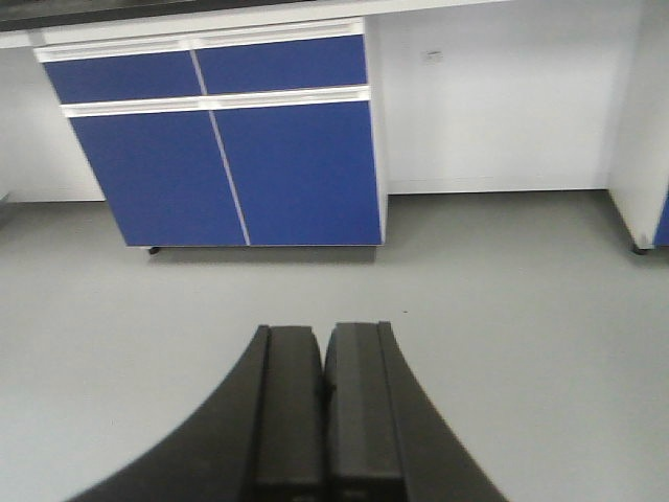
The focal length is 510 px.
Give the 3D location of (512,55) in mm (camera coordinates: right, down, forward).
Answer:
(510, -466, 1406)

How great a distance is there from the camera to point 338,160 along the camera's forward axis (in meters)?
1.287

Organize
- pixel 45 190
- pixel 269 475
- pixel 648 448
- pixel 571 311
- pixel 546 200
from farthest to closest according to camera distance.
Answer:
1. pixel 45 190
2. pixel 546 200
3. pixel 571 311
4. pixel 648 448
5. pixel 269 475

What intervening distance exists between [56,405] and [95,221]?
842 mm

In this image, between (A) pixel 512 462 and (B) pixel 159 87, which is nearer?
(A) pixel 512 462

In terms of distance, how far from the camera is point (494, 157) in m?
1.594

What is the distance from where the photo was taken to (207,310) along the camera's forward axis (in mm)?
1438

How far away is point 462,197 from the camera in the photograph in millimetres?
1714

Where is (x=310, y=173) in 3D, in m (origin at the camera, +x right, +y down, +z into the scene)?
(-0.033, -0.142, 1.322)

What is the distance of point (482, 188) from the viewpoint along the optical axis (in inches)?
65.62

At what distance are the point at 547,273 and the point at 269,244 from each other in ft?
2.499

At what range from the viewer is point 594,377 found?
3.595ft

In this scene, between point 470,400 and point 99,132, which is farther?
point 99,132

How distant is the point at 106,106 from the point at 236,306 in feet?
2.031

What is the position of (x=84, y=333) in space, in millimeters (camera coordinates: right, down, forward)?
(-661, 289, 1432)

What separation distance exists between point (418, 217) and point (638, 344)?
70.5 cm

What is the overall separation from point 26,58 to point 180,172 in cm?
76.4

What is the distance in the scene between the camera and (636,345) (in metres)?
1.148

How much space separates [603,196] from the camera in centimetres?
161.3

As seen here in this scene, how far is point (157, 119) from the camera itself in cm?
129.7

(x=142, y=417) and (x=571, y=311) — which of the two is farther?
(x=571, y=311)

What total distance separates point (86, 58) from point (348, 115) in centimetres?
63.4

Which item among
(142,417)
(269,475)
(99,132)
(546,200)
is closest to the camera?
(269,475)
